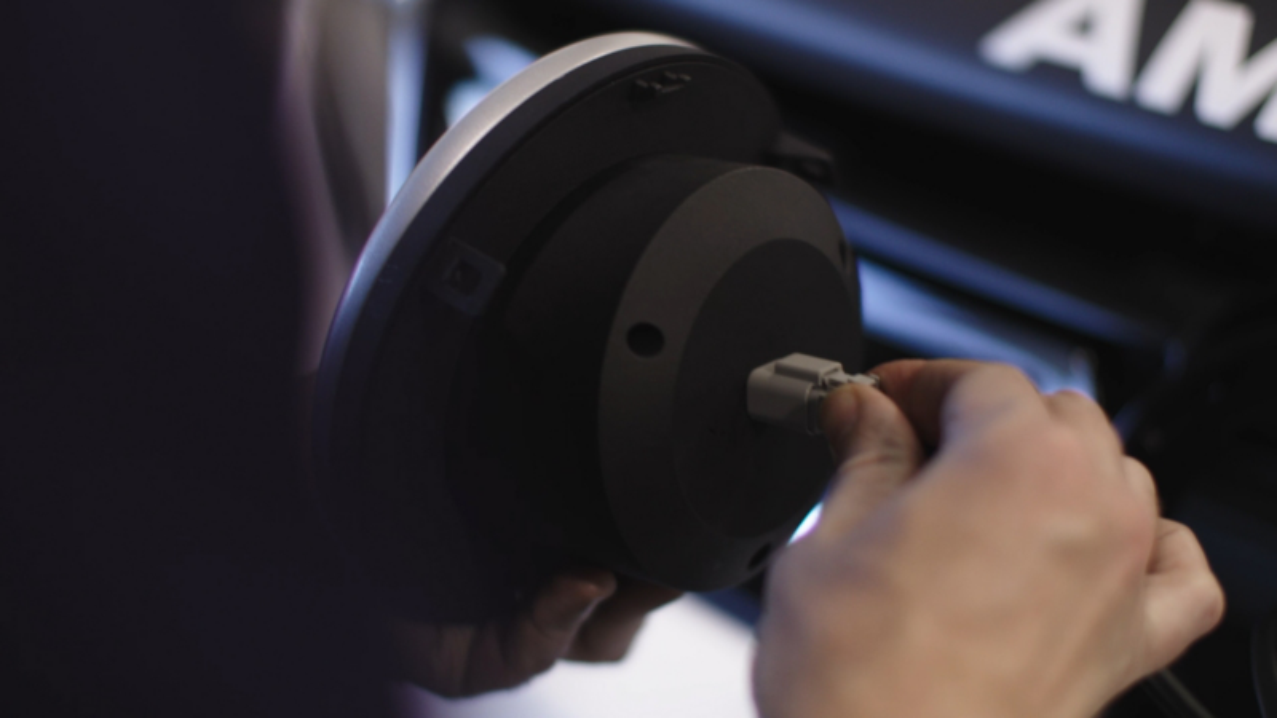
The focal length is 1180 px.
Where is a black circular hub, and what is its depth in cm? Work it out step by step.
Position in the image: (585, 337)
Endpoints: (407, 615), (752, 78)
Size in pixels = √((752 − 407)² + (615 − 78)²) = 638 px
True size ≈ 15.7 cm
Depth = focal length × true size / size in pixels = 1180 × 15.7 / 638 = 29.0 cm
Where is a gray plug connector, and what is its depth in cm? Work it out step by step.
Position in the image: (797, 390)
Endpoints: (746, 402), (877, 377)
Size in pixels = √((877 − 746)² + (402 − 377)²) = 133 px
True size ≈ 3.3 cm
Depth = focal length × true size / size in pixels = 1180 × 3.3 / 133 = 29.3 cm
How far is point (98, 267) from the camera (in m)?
0.243
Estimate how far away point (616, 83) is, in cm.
29.2
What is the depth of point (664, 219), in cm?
28.2
